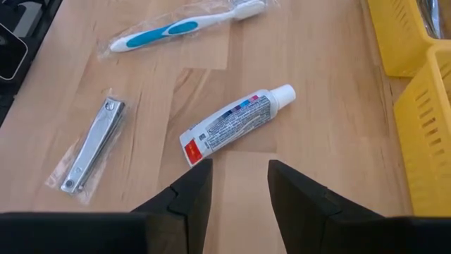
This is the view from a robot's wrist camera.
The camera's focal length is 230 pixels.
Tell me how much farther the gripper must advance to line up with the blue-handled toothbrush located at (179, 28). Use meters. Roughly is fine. 0.15
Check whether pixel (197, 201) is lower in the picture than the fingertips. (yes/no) Yes
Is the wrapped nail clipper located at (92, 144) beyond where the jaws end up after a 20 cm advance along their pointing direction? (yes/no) No
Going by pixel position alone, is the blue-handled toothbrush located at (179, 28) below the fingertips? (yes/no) No
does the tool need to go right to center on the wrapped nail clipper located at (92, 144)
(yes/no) No
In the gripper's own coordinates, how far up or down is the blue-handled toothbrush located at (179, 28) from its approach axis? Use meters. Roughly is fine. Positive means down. -0.07
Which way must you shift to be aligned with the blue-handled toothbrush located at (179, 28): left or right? left
